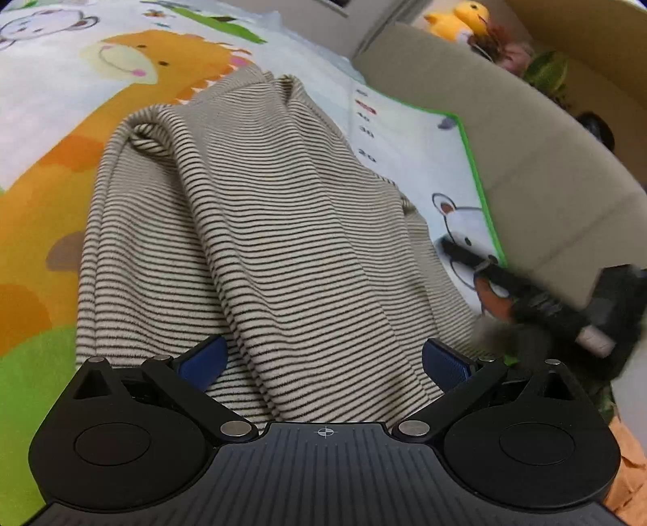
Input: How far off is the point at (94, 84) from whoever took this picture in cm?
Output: approximately 18.5 centimeters
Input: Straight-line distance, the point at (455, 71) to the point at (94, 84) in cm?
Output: approximately 81.5 centimeters
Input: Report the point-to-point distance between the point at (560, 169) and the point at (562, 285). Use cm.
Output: approximately 20.3 centimeters
